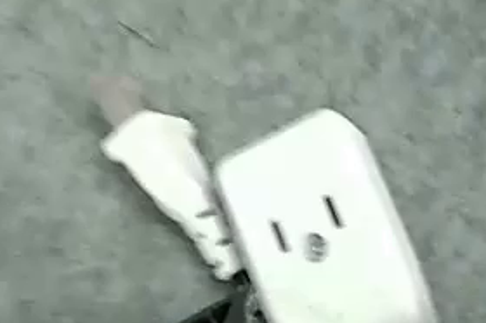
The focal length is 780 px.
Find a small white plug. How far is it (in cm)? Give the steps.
Position in the image: (148, 141)
Opposite edges: (148, 191), (197, 147)
Size in the image = √((197 − 148)² + (191 − 147)²) = 66 px
Real size ≈ 1.5 cm
Distance = focal length × real size ÷ size in the image = 780 × 1.5 ÷ 66 = 17.7 cm
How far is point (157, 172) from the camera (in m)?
0.17
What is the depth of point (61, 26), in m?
0.20
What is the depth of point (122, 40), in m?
0.19
